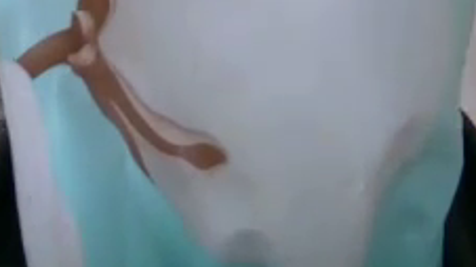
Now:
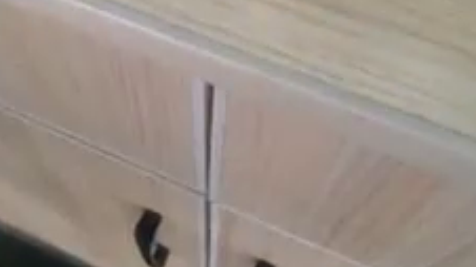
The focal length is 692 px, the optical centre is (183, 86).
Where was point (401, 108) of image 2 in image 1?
out of view
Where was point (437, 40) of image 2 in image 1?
out of view
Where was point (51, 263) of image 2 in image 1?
out of view
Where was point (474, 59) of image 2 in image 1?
out of view
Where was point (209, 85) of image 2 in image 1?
out of view
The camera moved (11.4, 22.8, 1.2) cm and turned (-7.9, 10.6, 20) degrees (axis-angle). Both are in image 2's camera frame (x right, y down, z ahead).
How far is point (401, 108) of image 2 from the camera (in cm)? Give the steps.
In image 1: out of view, so can't triangulate
Depth by eye ~ 20.2 cm
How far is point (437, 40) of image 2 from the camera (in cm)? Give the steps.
In image 1: out of view, so can't triangulate
Depth by eye ~ 21.0 cm
